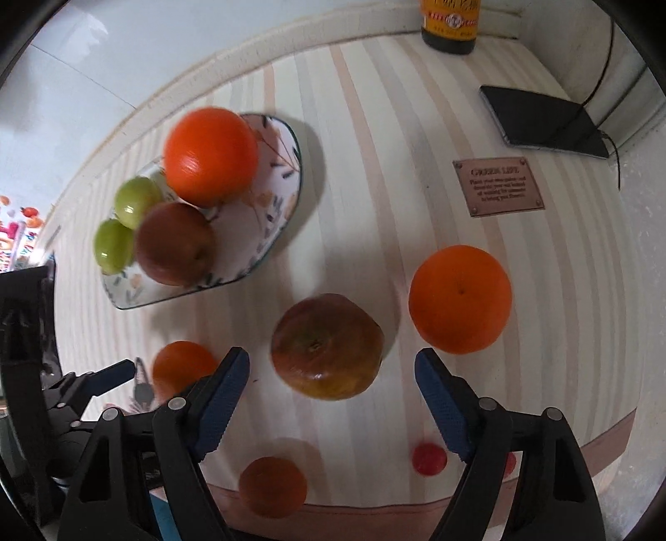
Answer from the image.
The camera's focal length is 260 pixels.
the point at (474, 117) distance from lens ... 16.8 centimetres
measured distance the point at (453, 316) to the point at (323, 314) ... 6.7 centimetres
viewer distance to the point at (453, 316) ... 12.2 centimetres
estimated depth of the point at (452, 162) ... 17.1 centimetres
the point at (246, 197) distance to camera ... 20.1 centimetres
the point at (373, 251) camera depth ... 18.0 centimetres
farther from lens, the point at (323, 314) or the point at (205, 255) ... The point at (205, 255)
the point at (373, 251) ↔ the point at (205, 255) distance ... 12.3 centimetres
